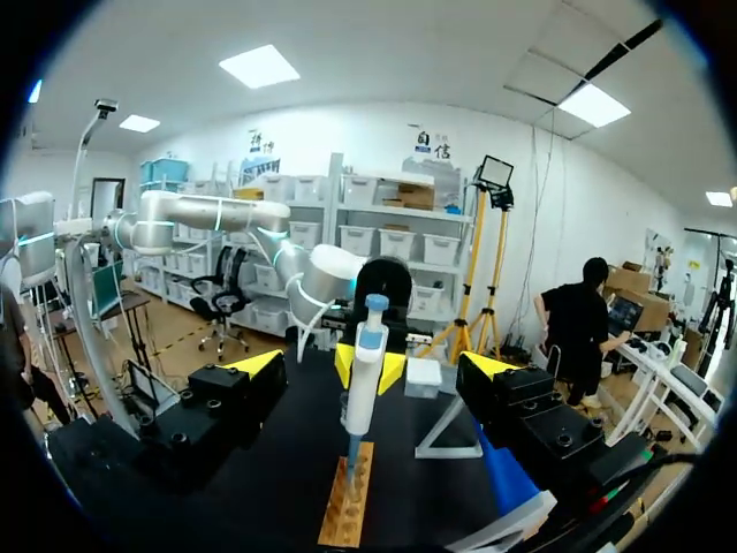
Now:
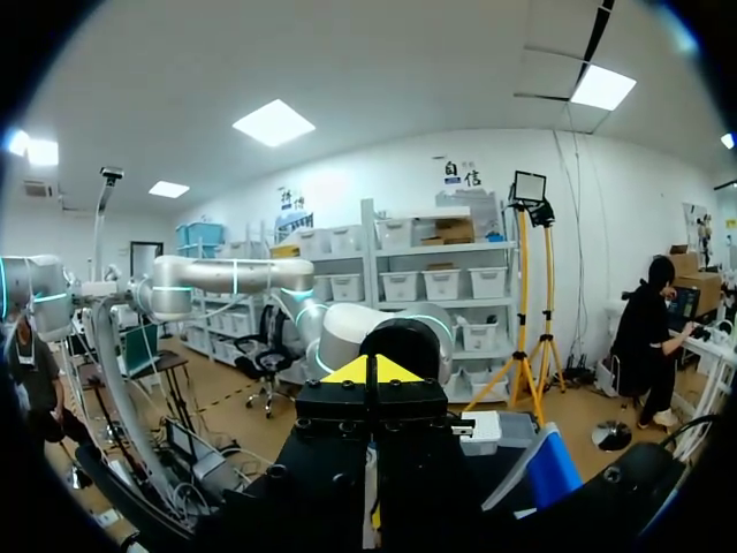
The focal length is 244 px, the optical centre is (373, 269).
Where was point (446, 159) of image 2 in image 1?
[421, 128]
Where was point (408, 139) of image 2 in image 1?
[388, 103]
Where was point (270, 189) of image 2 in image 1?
[240, 130]
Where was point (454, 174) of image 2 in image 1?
[425, 144]
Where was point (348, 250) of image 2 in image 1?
[311, 199]
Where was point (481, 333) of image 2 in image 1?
[427, 296]
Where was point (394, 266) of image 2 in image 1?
[352, 220]
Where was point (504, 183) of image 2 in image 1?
[472, 163]
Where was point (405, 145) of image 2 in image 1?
[384, 108]
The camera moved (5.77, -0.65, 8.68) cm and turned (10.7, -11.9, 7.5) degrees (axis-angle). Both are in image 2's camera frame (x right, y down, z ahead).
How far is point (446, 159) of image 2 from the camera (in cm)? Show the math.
Match in image 1: (421, 128)
Lens distortion: too large to triangulate
Depth by eye ≈ 221.3 cm
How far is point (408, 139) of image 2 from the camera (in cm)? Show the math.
Match in image 1: (388, 103)
Lens distortion: too large to triangulate
Depth by eye ≈ 233.9 cm
